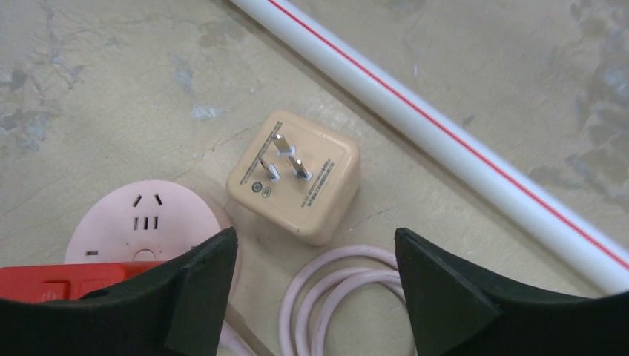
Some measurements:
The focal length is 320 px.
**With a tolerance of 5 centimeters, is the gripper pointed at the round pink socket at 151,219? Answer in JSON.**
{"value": false}

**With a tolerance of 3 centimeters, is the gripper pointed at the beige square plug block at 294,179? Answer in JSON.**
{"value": true}

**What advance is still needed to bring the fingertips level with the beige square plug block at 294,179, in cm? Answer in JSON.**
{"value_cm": 3}

